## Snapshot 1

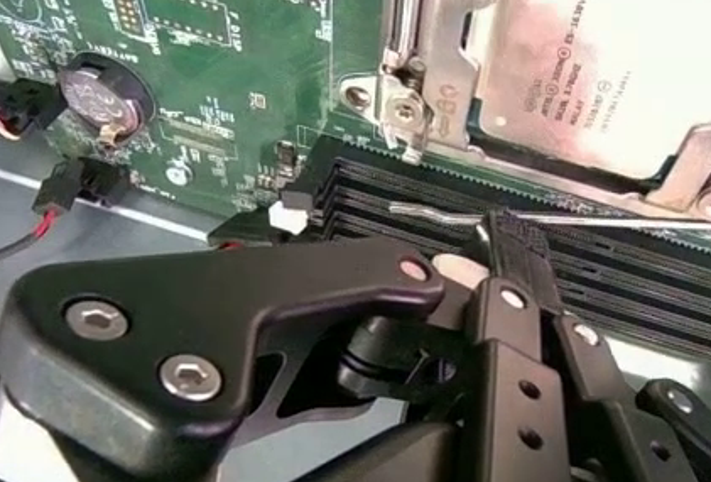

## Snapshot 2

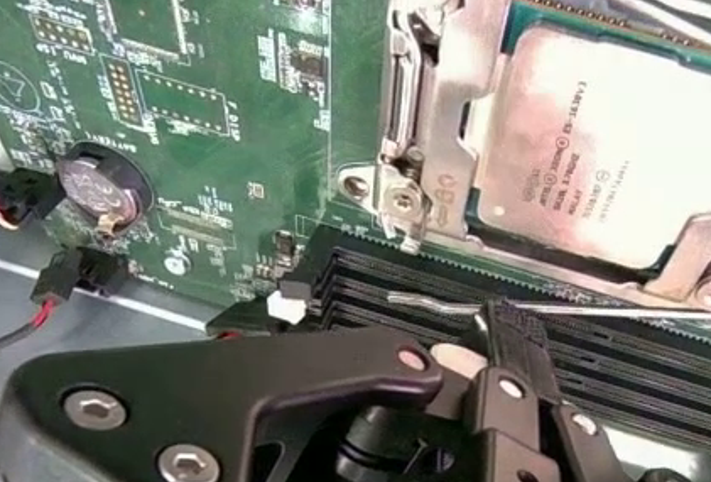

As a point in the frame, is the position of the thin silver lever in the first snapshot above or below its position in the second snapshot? above
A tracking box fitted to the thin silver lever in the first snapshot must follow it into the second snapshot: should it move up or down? down
